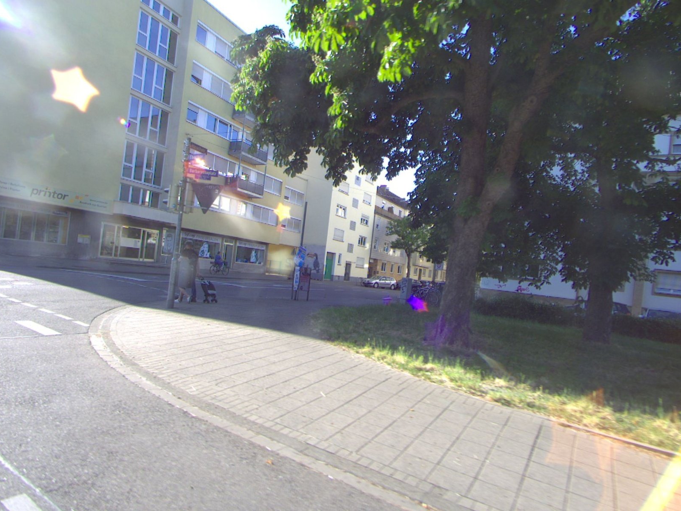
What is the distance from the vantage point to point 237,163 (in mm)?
37541

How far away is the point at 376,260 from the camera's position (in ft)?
202

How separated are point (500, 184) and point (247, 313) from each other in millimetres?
6356

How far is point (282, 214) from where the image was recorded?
46.1 meters

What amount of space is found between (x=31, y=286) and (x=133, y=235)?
2413 cm

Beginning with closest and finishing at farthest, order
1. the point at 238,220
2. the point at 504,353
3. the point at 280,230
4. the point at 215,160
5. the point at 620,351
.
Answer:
the point at 504,353
the point at 620,351
the point at 215,160
the point at 238,220
the point at 280,230

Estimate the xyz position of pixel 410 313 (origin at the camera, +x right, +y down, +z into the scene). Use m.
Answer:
(2.67, 2.12, 16.06)

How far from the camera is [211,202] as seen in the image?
10475 millimetres

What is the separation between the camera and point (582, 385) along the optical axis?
20.8ft

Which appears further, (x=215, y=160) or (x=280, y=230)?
(x=280, y=230)

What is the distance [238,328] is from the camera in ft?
26.1

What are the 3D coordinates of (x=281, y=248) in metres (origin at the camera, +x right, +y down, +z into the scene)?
(-7.18, -0.84, 50.44)

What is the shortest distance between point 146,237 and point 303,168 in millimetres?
23373

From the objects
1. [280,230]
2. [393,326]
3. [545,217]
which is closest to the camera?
[393,326]

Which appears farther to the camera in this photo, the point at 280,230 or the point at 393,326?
the point at 280,230

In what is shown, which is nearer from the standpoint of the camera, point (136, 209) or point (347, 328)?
point (347, 328)

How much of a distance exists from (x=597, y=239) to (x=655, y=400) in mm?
8207

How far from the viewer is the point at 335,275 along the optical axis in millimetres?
50548

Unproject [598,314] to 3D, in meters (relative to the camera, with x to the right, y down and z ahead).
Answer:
(7.59, 1.69, 12.50)

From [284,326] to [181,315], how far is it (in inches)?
94.7

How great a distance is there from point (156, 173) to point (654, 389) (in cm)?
3297

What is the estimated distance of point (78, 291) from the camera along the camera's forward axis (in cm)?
1125

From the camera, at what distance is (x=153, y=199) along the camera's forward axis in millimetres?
32326
